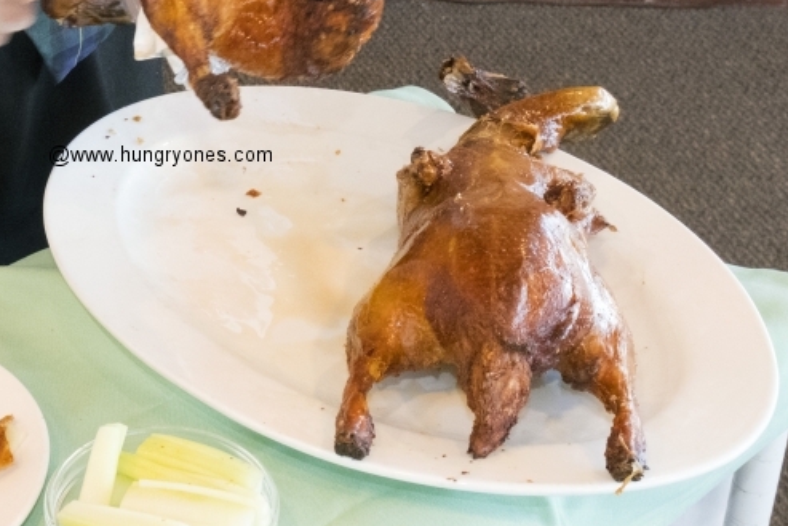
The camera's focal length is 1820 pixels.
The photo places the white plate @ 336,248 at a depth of 1.32 metres.
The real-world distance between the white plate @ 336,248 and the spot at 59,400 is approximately 0.25 metres.
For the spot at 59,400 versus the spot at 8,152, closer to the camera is the spot at 59,400.
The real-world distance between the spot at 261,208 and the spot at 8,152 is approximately 0.28 metres.
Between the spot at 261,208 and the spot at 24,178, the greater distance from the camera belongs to the spot at 24,178.
